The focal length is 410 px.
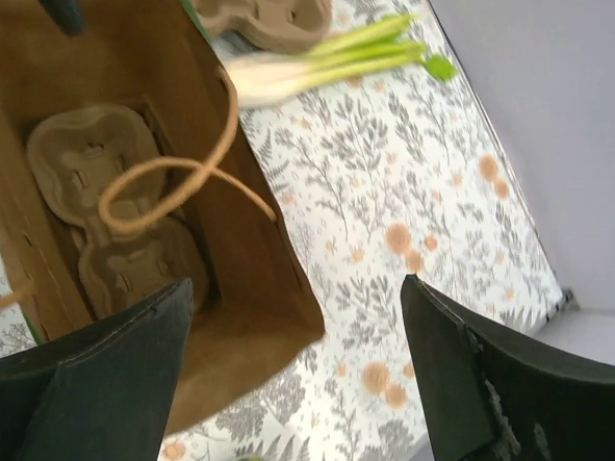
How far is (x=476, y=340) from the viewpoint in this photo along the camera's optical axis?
8.9cm

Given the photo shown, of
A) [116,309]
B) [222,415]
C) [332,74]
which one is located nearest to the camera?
[116,309]

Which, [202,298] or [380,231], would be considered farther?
[380,231]

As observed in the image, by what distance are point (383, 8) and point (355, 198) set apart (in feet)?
0.896

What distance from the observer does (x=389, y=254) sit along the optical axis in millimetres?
541

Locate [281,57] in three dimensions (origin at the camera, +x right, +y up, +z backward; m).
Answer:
(-0.029, 0.194, -0.459)

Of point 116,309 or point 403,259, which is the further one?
point 403,259

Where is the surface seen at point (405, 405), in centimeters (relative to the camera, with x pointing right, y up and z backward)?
(12.8, -23.0, -53.4)

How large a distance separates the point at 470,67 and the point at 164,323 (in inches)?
25.53

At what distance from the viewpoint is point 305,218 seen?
1.627 feet

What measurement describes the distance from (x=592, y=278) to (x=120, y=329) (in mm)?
740

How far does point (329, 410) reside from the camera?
19.28 inches

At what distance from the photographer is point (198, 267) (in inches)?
15.83

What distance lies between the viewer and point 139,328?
3.93 inches

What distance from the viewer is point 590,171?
566mm

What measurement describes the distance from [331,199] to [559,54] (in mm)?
346

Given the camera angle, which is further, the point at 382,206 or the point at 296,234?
the point at 382,206

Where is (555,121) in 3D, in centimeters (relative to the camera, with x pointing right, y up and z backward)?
(34.4, 15.2, -57.0)

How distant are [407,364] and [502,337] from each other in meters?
0.483

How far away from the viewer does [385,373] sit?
525mm

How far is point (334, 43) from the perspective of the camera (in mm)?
501

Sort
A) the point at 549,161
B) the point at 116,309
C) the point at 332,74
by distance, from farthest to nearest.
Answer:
the point at 549,161 > the point at 332,74 > the point at 116,309

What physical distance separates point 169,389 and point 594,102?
607 millimetres
